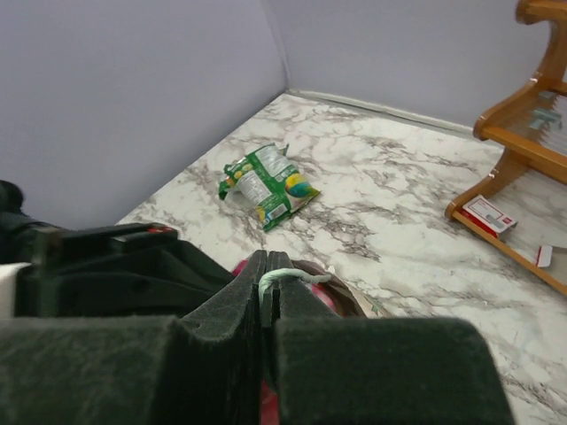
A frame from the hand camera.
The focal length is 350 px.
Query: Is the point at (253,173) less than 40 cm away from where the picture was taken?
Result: no
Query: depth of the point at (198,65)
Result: 82.2 cm
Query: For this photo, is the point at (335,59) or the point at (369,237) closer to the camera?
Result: the point at (369,237)
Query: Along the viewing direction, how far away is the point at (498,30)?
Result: 55.2 cm
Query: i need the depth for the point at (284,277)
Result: 10.9 cm
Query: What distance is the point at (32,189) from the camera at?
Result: 69.1 cm
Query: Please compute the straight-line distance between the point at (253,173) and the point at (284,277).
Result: 55.5 cm
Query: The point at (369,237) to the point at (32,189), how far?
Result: 66.3 cm
